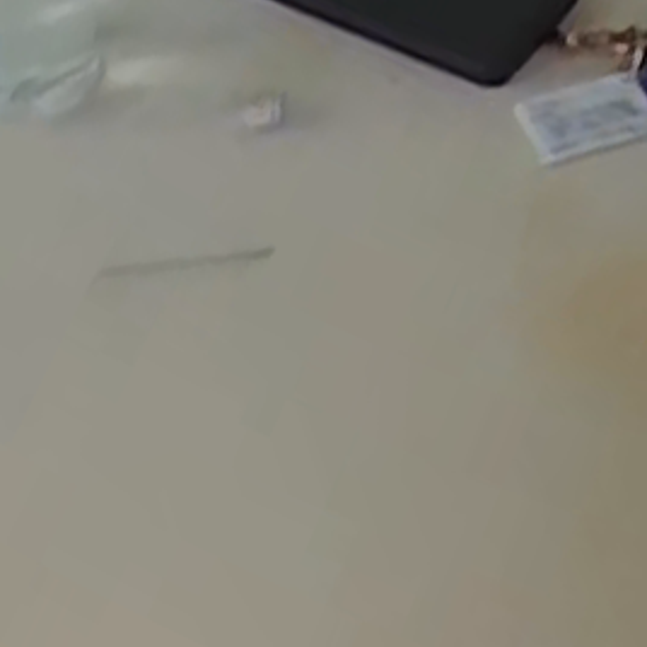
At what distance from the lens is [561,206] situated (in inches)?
22.15

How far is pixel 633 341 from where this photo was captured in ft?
1.736

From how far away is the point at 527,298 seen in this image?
541 mm

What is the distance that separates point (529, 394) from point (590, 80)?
0.486 feet

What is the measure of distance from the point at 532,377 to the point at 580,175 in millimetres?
90

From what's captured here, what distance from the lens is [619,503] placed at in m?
0.511

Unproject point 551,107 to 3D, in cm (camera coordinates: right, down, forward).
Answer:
(8.5, -8.1, 60.0)

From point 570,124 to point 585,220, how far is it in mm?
53

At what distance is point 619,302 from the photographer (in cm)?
53.9

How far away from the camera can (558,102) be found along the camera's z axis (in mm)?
602

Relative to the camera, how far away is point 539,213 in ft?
1.833

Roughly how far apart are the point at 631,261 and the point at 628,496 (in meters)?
0.084

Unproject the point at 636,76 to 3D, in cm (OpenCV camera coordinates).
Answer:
(11.8, -9.4, 60.9)

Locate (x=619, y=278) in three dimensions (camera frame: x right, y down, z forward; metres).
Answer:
(0.099, -0.015, 0.543)

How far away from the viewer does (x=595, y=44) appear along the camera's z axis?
2.043 feet

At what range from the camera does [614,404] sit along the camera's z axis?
52.1cm
